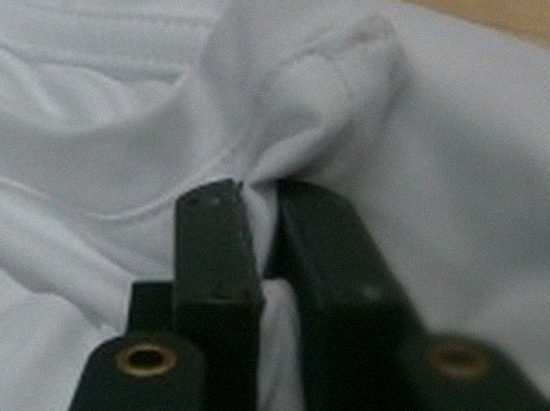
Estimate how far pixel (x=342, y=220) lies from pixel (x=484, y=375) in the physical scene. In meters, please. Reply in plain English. About 0.027 metres.
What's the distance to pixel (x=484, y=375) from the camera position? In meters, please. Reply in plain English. 0.071 metres, roughly.
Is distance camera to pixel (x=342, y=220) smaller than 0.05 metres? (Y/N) N
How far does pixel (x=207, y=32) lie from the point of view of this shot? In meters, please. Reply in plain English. It's 0.117 metres away.
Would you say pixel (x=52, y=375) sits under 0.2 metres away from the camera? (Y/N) Y
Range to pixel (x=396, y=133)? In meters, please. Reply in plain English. Approximately 0.101 metres.
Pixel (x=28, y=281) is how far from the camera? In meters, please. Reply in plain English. I'd say 0.097 metres.
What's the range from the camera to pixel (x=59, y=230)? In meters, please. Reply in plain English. Somewhere near 0.101 metres.
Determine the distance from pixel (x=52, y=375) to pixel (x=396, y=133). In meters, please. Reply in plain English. approx 0.055 metres
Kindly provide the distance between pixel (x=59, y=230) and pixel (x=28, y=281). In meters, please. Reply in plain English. Estimated: 0.009 metres.
